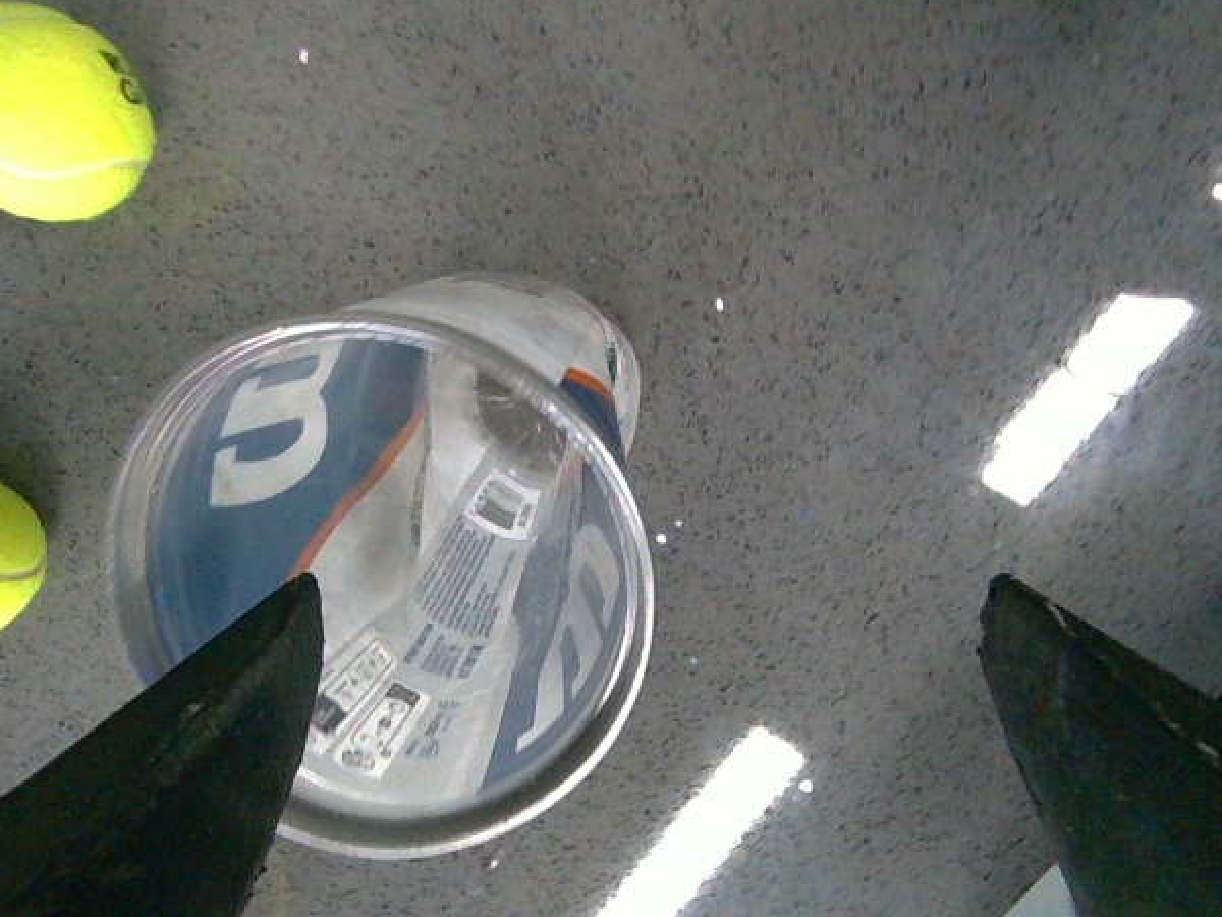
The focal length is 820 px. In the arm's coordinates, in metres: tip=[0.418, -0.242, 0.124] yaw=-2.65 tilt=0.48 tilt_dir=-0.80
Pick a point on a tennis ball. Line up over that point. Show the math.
Tennis ball: at (33, 113)
Spot straight below the gripper: (663, 459)
Offset right in the picture ≈ -0.196 m
Offset up in the picture ≈ 0.110 m
Picture right, in the arm's axes = (cos(yaw), sin(yaw)) = (cos(-2.65), sin(-2.65)) = (-0.882, -0.472)
Picture up, in the arm's axes = (-sin(yaw), cos(yaw)) = (0.472, -0.882)
Move = offset right × picture right + offset up × picture up = -0.196 × (-0.882, -0.472) + 0.110 × (0.472, -0.882) = (0.225, -0.005) m
Target = tip + move = (0.418, -0.242) + (0.225, -0.005) = (0.643, -0.247) m
Distance to move = √(0.225² + (-0.005)²) = 0.225 m
Already lined up (within 0.02 m)? 0.225 ≥ 0.02, so no
